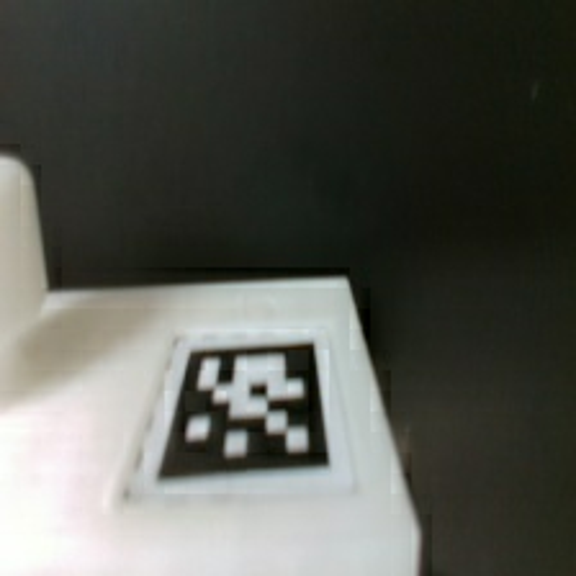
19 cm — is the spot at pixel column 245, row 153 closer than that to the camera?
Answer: yep
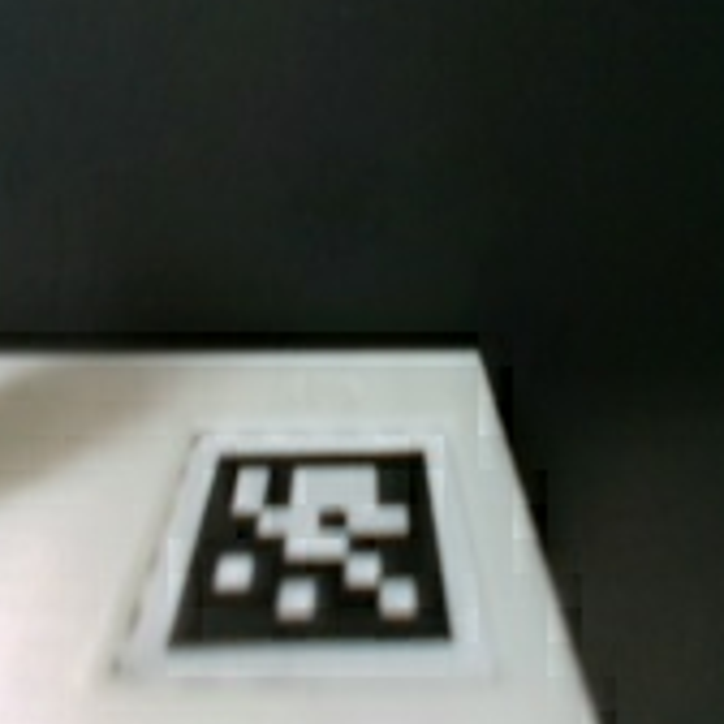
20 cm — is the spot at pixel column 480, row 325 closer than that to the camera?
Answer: yep
